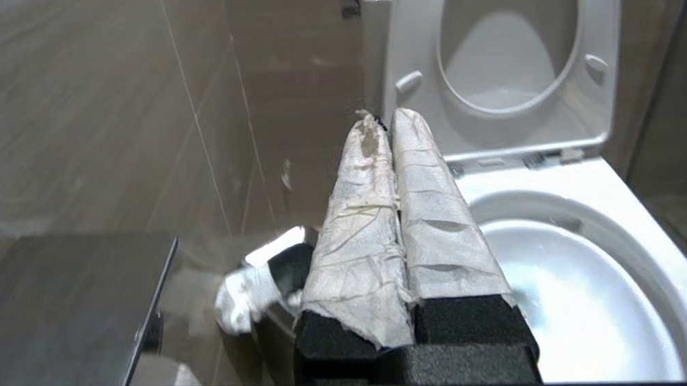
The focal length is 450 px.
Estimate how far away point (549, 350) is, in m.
0.68
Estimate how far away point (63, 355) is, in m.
0.23
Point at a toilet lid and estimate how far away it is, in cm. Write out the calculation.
Pixel: (504, 36)
Edges: (389, 32), (618, 32)
Apparent span = 618 − 389 = 229 px
True span ≈ 36.0 cm
Distance from the camera = focal length × true span / apparent span = 450 × 36.0 / 229 = 70.7 cm
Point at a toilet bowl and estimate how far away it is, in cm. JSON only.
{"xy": [489, 7], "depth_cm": 68.1}
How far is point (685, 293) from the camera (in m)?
0.55
